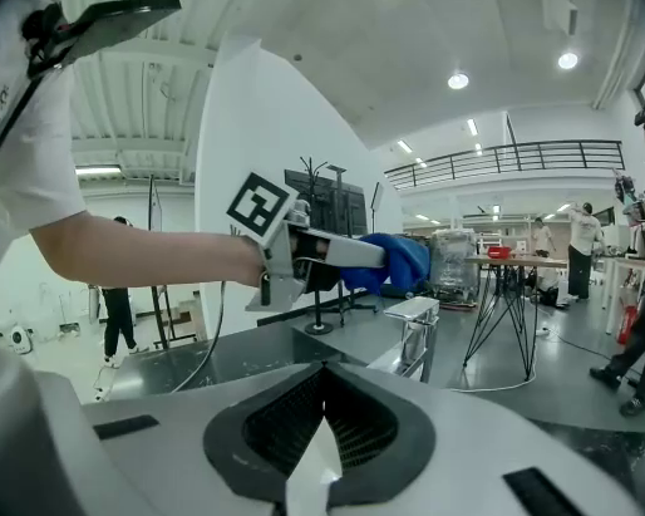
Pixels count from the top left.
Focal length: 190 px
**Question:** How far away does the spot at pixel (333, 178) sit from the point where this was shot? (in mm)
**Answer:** Roughly 2296 millimetres

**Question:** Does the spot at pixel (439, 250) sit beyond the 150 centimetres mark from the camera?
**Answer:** Yes

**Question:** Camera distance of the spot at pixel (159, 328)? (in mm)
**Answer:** Roughly 1066 millimetres

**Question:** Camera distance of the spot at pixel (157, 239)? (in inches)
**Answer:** Roughly 7.1 inches

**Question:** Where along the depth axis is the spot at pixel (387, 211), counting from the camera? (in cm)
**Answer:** Roughly 345.1 centimetres

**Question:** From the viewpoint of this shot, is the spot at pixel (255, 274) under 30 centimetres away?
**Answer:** Yes

